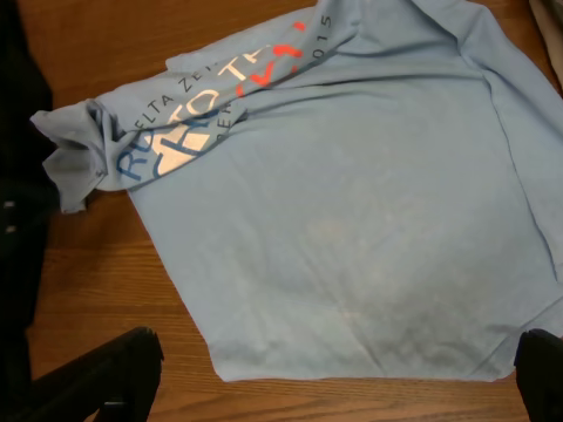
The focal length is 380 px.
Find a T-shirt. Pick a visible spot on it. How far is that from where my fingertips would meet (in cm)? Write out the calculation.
Where the fingertips would meet: at (337, 349), depth ≈ 9.5 cm
T-shirt: at (394, 218), depth ≈ 37.6 cm
Ahead = object depth - fingertip depth = 37.6 - 9.5 = 28.1 cm
Right of the fingertips ≈ 5.6 cm
Down from the fingertips ≈ -2.6 cm
Distance = √(ahead² + right² + down²) = √(28.1² + 5.6² + (-2.6)²) = 28.8 cm
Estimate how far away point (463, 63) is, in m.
0.378
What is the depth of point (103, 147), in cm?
42.5
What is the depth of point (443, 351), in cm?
35.0
